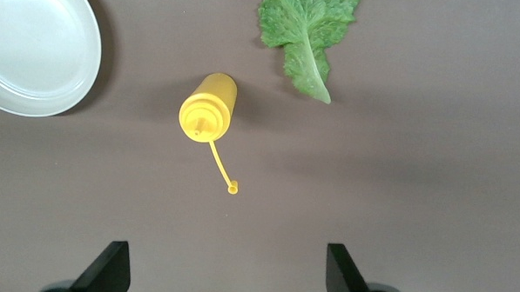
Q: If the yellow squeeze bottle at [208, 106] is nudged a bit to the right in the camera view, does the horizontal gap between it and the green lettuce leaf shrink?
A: yes
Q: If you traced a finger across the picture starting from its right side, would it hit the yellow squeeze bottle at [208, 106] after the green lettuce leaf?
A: yes
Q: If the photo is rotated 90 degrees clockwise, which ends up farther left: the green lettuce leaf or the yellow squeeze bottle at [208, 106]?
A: the yellow squeeze bottle
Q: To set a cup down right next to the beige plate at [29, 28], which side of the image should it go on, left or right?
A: left
